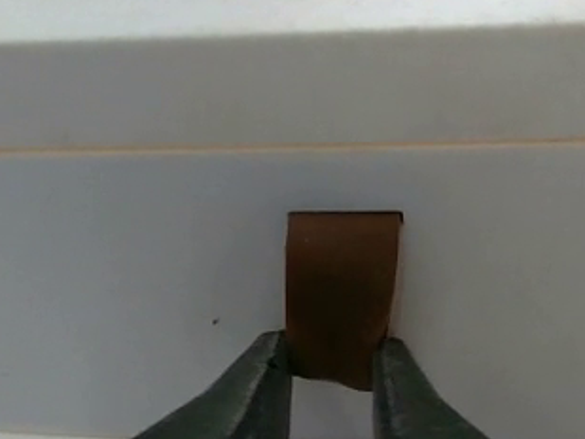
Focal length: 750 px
Question: Depth check: is the point at [256, 199] in front of the point at [190, 381] from the camera's point of view? Return a boolean.
Answer: true

Question: please estimate depth for the point at [290, 305]
(in inches)
Answer: around 5.4 in

Question: What's the depth of the point at [59, 84] in this frame? (in inches)
Answer: around 5.1 in

Question: Check whether the distance from the camera to the point at [40, 86] exceeds 10 in. Return a boolean.
Answer: false

Question: Find out if the point at [211, 33] is farther than 9.8 in from the camera
Return a boolean.
Answer: false

